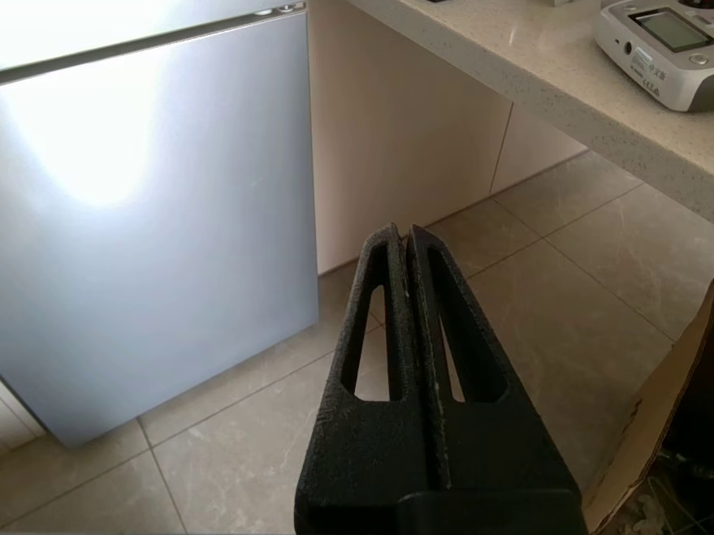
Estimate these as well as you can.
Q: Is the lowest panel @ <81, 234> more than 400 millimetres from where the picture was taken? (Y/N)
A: Y
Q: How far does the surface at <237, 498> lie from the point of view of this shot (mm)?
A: Maybe 1040 millimetres.
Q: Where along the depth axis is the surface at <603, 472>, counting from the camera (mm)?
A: Looks like 1007 millimetres.
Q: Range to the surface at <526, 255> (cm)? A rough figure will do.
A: 148 centimetres from the camera.
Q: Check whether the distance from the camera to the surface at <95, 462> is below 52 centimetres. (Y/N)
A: N
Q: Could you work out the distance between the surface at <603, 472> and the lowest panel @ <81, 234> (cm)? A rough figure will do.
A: Approximately 101 centimetres.
